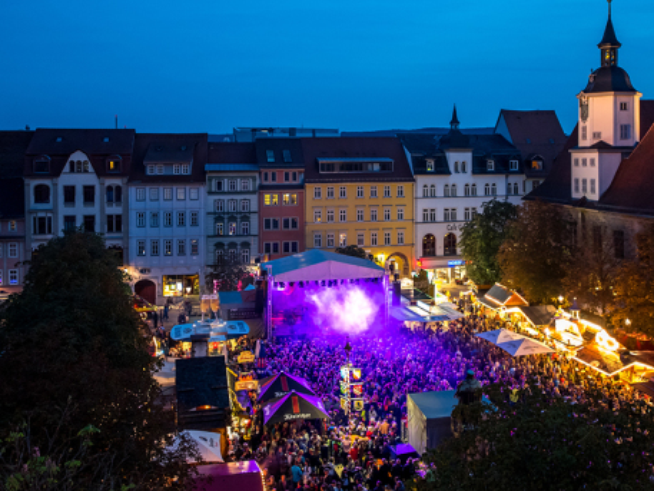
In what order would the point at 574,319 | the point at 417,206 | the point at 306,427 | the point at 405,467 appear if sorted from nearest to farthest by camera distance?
1. the point at 405,467
2. the point at 306,427
3. the point at 574,319
4. the point at 417,206

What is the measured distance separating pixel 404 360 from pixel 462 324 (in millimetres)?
9125

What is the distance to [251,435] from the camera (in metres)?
24.1

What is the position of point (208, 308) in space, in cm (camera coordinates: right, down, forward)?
(-755, 401, 4936)

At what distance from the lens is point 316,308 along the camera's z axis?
41.3 m

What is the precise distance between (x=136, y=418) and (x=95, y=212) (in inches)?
1682

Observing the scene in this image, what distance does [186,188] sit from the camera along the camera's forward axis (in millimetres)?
56688

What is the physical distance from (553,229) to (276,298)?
17208 mm

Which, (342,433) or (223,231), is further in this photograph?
(223,231)

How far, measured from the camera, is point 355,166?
6025 cm

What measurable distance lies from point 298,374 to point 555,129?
44005 mm

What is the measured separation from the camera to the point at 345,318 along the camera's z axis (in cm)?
4147

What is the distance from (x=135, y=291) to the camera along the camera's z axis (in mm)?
56649

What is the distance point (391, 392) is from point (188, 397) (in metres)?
7.31

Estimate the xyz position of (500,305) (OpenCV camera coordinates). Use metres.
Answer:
(9.49, 3.29, 41.93)

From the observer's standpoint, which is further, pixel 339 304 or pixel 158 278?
pixel 158 278

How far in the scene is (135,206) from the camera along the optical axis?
56.1m

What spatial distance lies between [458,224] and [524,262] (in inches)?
730

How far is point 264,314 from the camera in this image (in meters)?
41.2

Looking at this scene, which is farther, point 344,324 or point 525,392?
point 344,324

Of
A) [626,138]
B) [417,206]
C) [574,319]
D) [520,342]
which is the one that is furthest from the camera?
[417,206]

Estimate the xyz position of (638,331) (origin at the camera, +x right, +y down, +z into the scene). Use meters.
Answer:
(13.53, 3.72, 33.00)

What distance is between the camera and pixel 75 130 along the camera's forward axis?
57431mm
